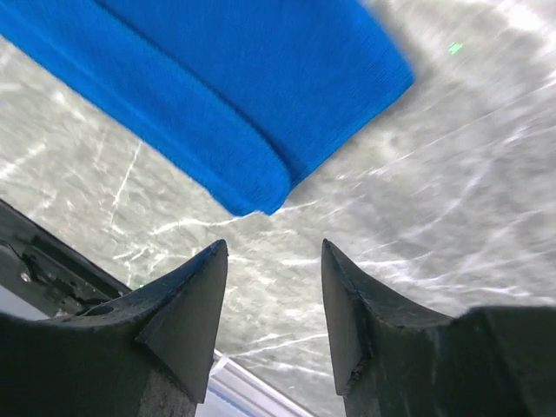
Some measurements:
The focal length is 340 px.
To grab the blue towel at (246,90), do I steer left or right?
=> Left
How far forward of the tool tip is the blue towel at (246,90), along the tool axis?
=> Approx. 7.6 cm
